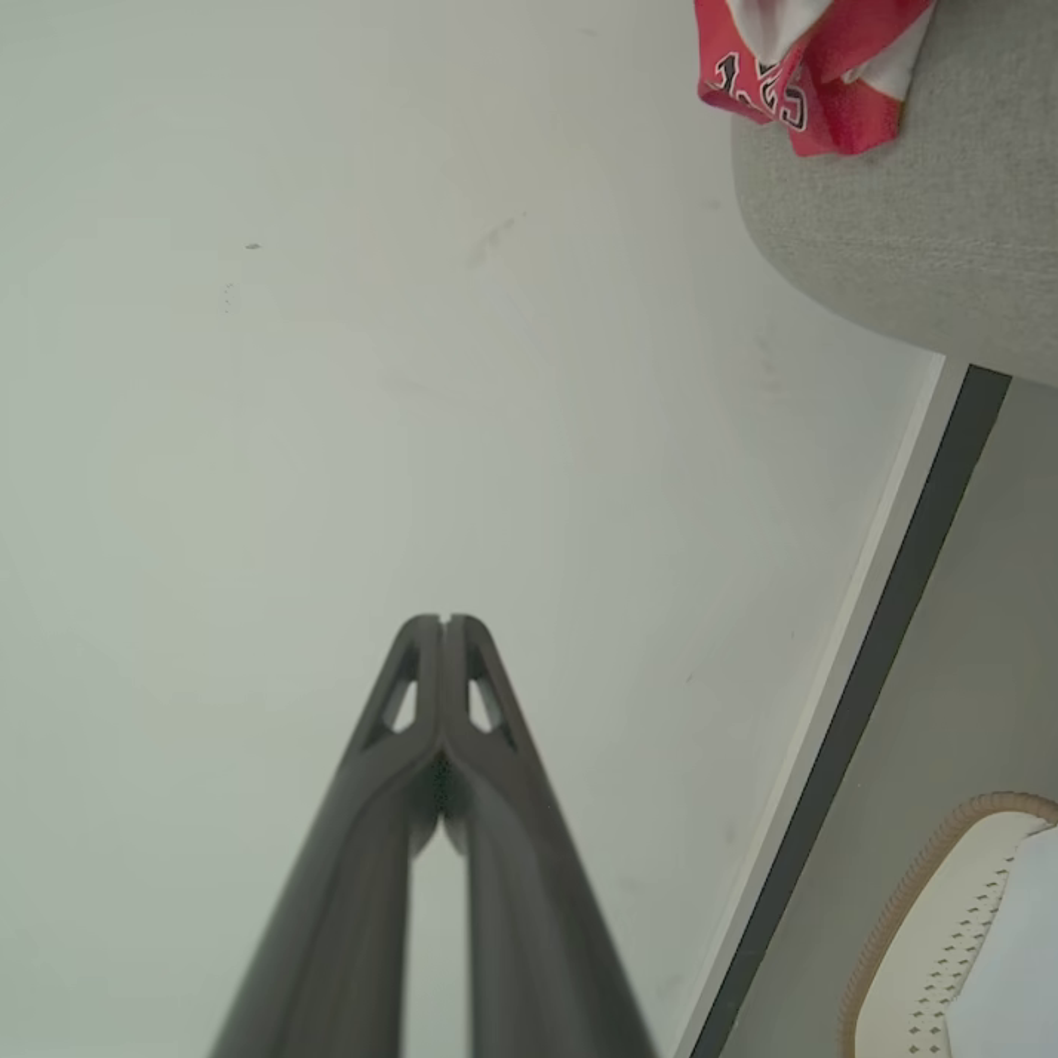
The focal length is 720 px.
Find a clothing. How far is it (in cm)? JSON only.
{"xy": [811, 61], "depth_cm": 22.0}
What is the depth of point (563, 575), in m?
0.632
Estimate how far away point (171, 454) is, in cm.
56.3
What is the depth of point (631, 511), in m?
0.612
